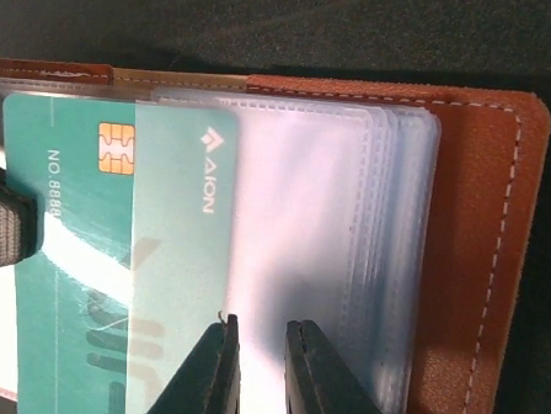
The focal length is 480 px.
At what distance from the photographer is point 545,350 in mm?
85

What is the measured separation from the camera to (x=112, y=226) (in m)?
0.106

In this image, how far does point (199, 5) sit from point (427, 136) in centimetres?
6.7

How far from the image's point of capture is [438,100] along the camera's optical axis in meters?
0.086

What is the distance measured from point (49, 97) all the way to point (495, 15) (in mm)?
91

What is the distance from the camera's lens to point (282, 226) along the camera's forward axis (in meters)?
0.093

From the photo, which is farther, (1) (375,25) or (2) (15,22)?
(2) (15,22)

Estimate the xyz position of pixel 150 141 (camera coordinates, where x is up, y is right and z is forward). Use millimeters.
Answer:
(14, -27, 100)

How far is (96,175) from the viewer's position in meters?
0.104

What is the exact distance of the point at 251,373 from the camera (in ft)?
0.335

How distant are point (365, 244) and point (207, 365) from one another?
0.034 m

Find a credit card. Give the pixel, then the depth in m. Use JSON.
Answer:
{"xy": [113, 288], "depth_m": 0.110}

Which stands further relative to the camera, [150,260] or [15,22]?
[15,22]

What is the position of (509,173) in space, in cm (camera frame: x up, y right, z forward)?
(0.6, 3.8, 8.0)

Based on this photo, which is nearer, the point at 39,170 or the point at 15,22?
the point at 39,170

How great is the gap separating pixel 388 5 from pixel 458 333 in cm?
6.2

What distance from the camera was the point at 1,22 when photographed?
6.21 inches

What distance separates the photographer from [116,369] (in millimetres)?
114
